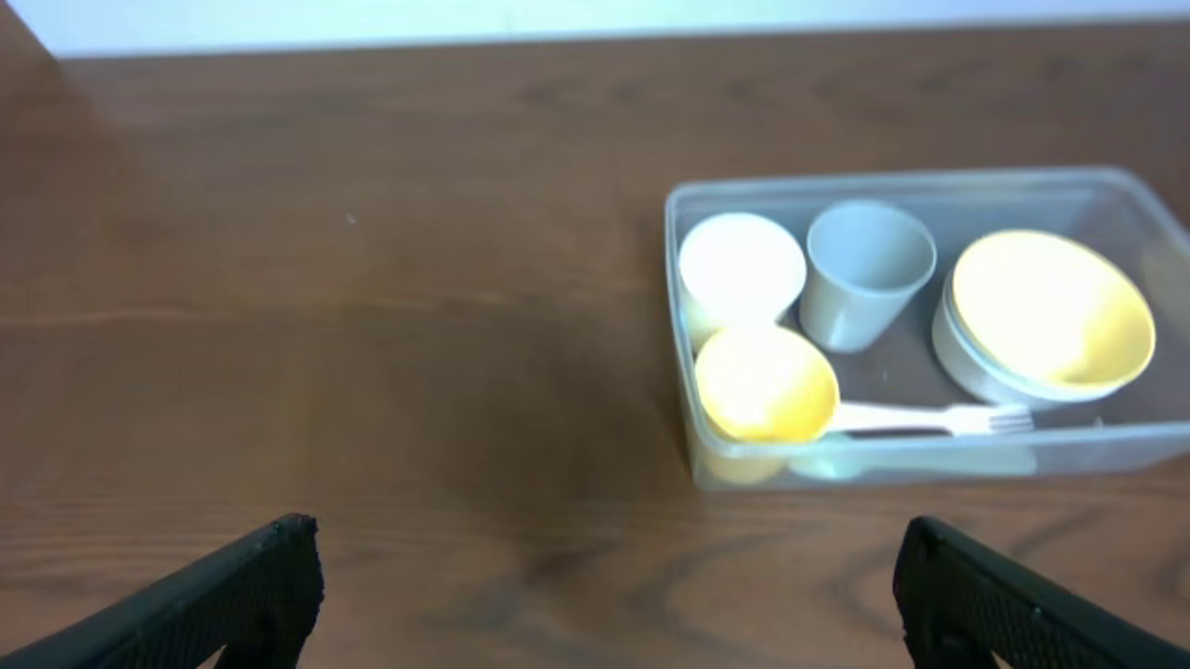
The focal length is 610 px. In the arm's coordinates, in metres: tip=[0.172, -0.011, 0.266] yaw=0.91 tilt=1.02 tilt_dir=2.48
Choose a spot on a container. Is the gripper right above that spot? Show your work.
Container: pixel (1118, 433)
Where the gripper would land: (595, 665)
Error right in the picture ≈ 0.270 m
Error up in the picture ≈ 0.101 m
Picture right, in the arm's axes = (cos(yaw), sin(yaw)) = (cos(0.91), sin(0.91)) = (0.614, 0.790)
Picture up, in the arm's axes = (-sin(yaw), cos(yaw)) = (-0.790, 0.614)
Move = error right · picture right + error up · picture up = 0.270 · (0.614, 0.790) + 0.101 · (-0.790, 0.614) = (0.086, 0.275) m
Target = tip + move = (0.172, -0.011) + (0.086, 0.275) = (0.258, 0.264) m
Length of the move = √(0.086² + 0.275²) = 0.288 m
Lined up (within 0.02 m)? 0.288 ≥ 0.02, so no
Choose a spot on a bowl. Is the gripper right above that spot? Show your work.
Bowl: pixel (1051, 314)
Where the gripper would land: (595, 665)
Error right in the picture ≈ 0.301 m
Error up in the picture ≈ 0.204 m
Picture right, in the arm's axes = (cos(yaw), sin(yaw)) = (cos(0.91), sin(0.91)) = (0.614, 0.790)
Picture up, in the arm's axes = (-sin(yaw), cos(yaw)) = (-0.790, 0.614)
Move = error right · picture right + error up · picture up = 0.301 · (0.614, 0.790) + 0.204 · (-0.790, 0.614) = (0.024, 0.363) m
Target = tip + move = (0.172, -0.011) + (0.024, 0.363) = (0.196, 0.352) m
Length of the move = √(0.024² + 0.363²) = 0.364 m
Lined up (within 0.02 m)? 0.364 ≥ 0.02, so no
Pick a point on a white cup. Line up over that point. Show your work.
White cup: pixel (740, 259)
Where the gripper would land: (595, 665)
Error right in the picture ≈ 0.087 m
Error up in the picture ≈ 0.214 m
Picture right, in the arm's axes = (cos(yaw), sin(yaw)) = (cos(0.91), sin(0.91)) = (0.614, 0.790)
Picture up, in the arm's axes = (-sin(yaw), cos(yaw)) = (-0.790, 0.614)
Move = error right · picture right + error up · picture up = 0.087 · (0.614, 0.790) + 0.214 · (-0.790, 0.614) = (-0.116, 0.200) m
Target = tip + move = (0.172, -0.011) + (-0.116, 0.200) = (0.056, 0.189) m
Length of the move = √((-0.116)² + 0.200²) = 0.231 m
Lined up before the move (within 0.02 m)? 0.231 ≥ 0.02, so no
